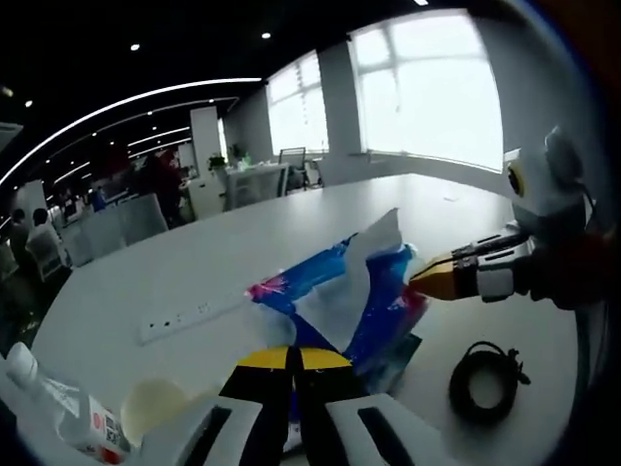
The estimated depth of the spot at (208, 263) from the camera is 46.1 centimeters.
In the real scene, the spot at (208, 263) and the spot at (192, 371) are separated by 29.3 centimeters, point to point.
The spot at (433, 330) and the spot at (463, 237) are 31.5 centimeters apart.
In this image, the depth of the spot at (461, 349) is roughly 18.4 centimeters.
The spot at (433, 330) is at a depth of 22.4 centimeters.
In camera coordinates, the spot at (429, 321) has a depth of 23.9 centimeters.
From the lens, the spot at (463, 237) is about 42.3 centimeters away.
